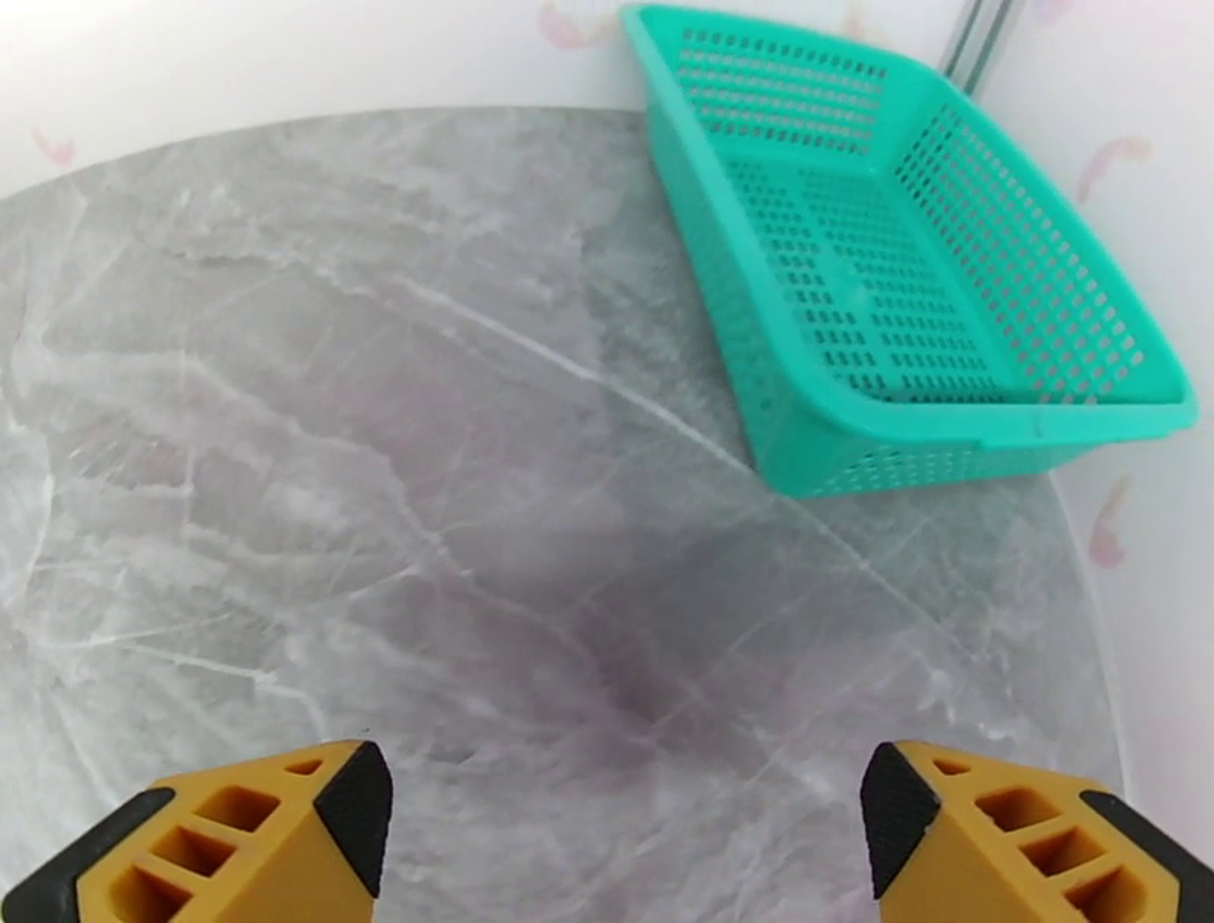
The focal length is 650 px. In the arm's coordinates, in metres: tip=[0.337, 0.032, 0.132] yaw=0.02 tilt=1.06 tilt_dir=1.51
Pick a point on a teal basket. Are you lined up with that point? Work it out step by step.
Teal basket: at (911, 258)
Where the gripper would land if it went straight down: (579, 809)
Gap right in the image: about 0.216 m
Gap up in the image: about 0.326 m
Image right, in the arm's axes = (cos(yaw), sin(yaw)) = (cos(0.02), sin(0.02)) = (1.000, 0.020)
Image up, in the arm's axes = (-sin(yaw), cos(yaw)) = (-0.020, 1.000)
Move = gap right * image right + gap up * image up = 0.216 * (1.000, 0.020) + 0.326 * (-0.020, 1.000) = (0.209, 0.330) m
Target = tip + move = (0.337, 0.032) + (0.209, 0.330) = (0.546, 0.362) m
Length of the move = sqrt(0.209^2 + 0.330^2) = 0.391 m
Lined up (within 0.02 m)? 0.391 >= 0.02, so no
